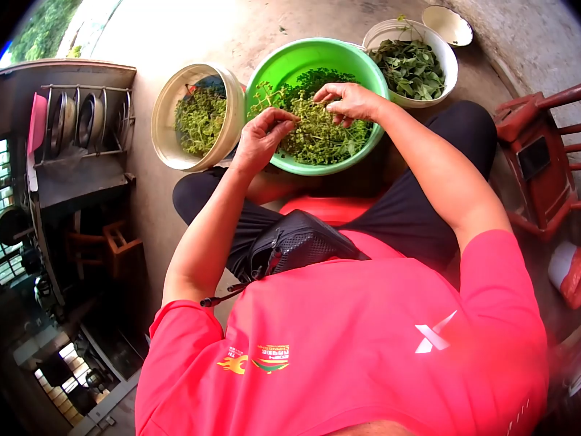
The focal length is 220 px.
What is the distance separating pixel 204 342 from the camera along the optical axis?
0.651 ft

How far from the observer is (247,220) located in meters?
0.476

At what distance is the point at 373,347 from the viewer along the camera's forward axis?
159 millimetres

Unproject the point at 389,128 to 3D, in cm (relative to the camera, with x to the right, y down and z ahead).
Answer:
(15.1, -14.0, 30.0)

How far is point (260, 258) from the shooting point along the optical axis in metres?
0.353

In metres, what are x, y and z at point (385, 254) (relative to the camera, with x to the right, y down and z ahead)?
(0.151, 0.058, 0.329)

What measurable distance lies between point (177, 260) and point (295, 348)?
0.742ft

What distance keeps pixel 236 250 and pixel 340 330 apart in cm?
31.5

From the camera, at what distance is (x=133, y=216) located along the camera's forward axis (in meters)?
1.172

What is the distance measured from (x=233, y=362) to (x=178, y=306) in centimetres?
11.6

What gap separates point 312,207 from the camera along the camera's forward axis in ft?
1.912

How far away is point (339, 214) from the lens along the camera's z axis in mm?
517

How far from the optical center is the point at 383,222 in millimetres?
356

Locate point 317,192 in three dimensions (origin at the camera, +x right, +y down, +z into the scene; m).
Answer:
(0.084, -0.081, 0.700)

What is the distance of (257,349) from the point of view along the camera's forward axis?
17.5cm
